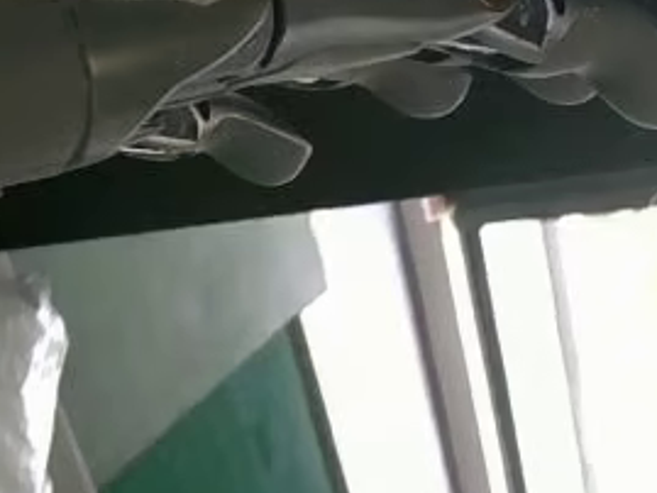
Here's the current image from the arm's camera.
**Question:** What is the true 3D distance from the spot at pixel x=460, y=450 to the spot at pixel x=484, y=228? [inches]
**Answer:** My estimate is 22.9 inches.

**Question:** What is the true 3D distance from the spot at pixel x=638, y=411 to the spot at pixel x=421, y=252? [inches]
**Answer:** My estimate is 28.2 inches.

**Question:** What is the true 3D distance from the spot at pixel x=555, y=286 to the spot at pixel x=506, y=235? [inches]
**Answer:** My estimate is 7.2 inches.

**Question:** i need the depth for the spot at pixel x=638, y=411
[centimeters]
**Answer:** Maybe 266.2 centimeters.

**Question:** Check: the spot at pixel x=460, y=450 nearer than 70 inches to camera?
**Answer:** Nope.

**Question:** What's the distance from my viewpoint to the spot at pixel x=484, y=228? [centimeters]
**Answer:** About 263.6 centimeters from the camera.

